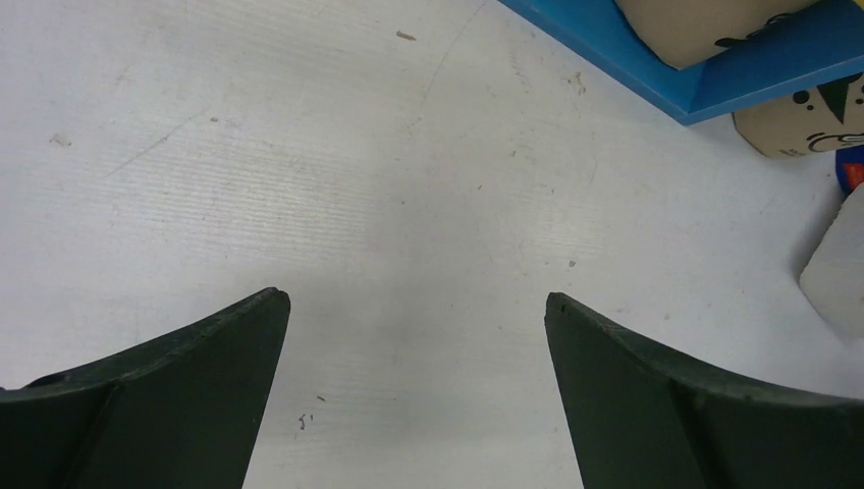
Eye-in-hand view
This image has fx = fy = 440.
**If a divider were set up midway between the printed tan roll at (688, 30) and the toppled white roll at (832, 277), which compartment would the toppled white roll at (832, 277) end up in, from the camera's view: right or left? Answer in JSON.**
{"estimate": "right"}

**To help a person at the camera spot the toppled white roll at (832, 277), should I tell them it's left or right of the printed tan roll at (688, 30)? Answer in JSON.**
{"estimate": "right"}

